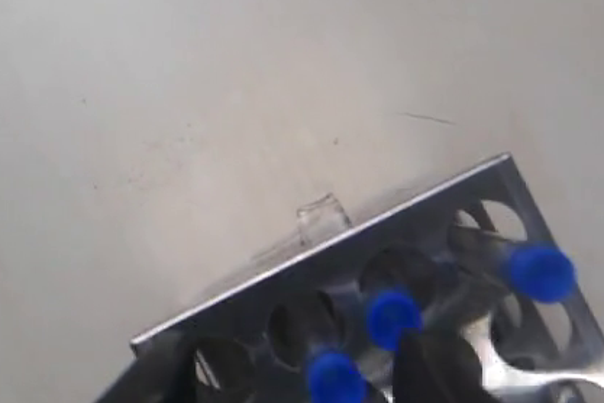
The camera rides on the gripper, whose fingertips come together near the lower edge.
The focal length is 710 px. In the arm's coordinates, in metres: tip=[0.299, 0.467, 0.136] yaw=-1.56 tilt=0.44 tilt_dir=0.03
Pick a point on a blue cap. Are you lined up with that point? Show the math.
Blue cap: at (394, 313)
Going straight down, the gripper lands at: (295, 339)
Offset right in the picture ≈ 0.021 m
Offset up in the picture ≈ 0.009 m
Picture right, in the arm's axes = (cos(yaw), sin(yaw)) = (cos(-1.56), sin(-1.56)) = (0.011, -1.000)
Picture up, in the arm's axes = (-sin(yaw), cos(yaw)) = (1.000, 0.011)
Move = offset right * picture right + offset up * picture up = 0.021 * (0.011, -1.000) + 0.009 * (1.000, 0.011) = (0.009, -0.021) m
New position = tip + move = (0.299, 0.467) + (0.009, -0.021) = (0.308, 0.446) m
Length of the move = sqrt(0.009^2 + (-0.021)^2) = 0.023 m
Lined up (within 0.02 m)? 0.023 >= 0.02, so no
